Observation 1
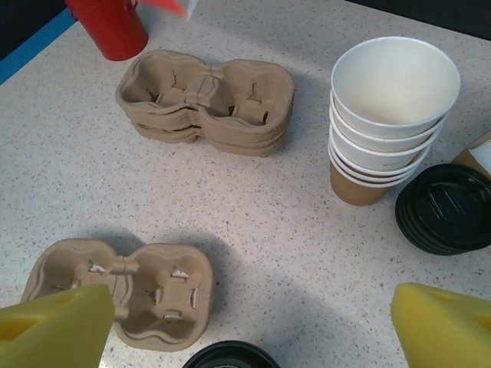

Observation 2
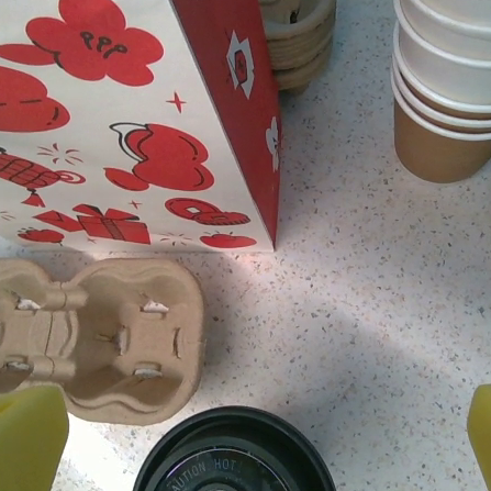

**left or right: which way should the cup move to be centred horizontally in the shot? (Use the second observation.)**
Left.

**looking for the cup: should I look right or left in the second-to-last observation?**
Right.

